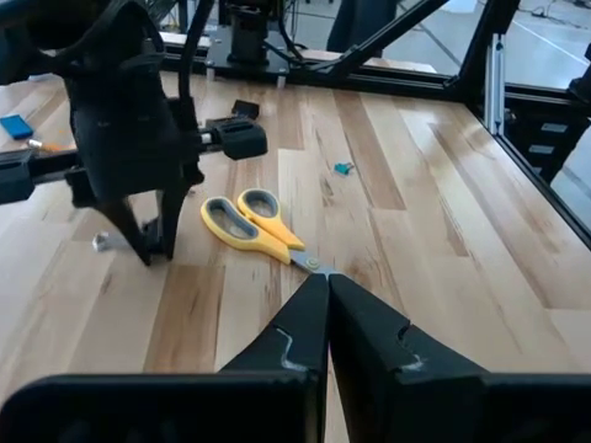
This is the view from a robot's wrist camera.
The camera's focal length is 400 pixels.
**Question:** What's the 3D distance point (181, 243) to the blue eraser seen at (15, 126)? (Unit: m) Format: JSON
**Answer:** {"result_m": 0.250}

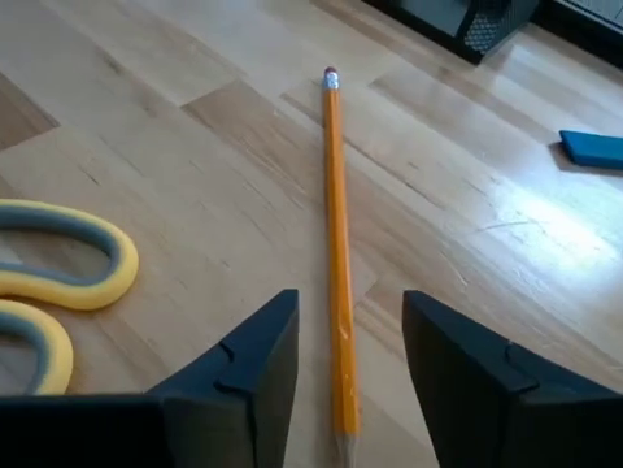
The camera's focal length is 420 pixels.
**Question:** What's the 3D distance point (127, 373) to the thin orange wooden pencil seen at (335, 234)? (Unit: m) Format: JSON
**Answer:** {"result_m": 0.085}

